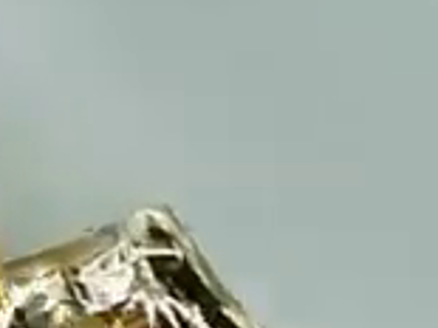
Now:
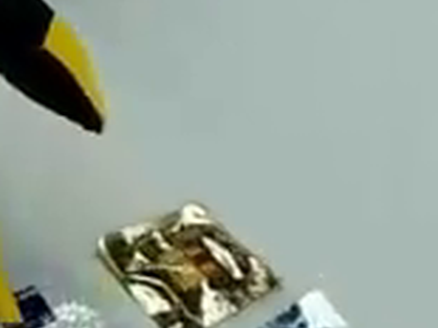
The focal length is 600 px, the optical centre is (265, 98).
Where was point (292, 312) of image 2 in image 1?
out of view
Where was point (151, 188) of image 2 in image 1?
[74, 166]
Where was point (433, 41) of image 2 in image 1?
out of view
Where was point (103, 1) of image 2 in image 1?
out of view
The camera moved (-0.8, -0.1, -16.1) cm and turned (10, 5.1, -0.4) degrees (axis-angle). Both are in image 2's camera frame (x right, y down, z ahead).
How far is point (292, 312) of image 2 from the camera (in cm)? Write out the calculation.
In image 1: out of view, so can't triangulate
Depth by eye: about 25.4 cm
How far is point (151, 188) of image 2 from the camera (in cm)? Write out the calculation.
In image 1: (74, 166)
Lens distortion: too large to triangulate
Depth by eye: about 31.2 cm
